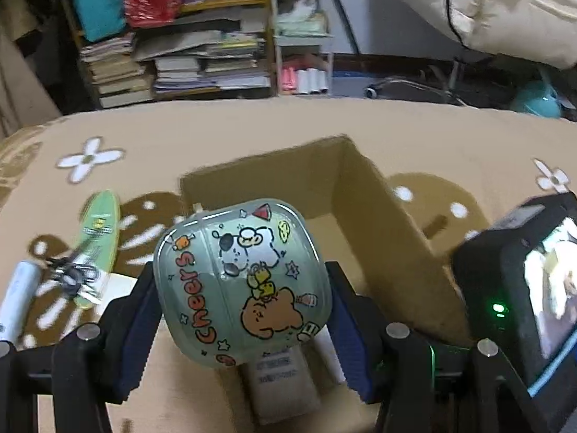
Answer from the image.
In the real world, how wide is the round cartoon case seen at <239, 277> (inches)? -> 2.1 in
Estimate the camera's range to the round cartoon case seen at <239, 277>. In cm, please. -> 9.8 cm
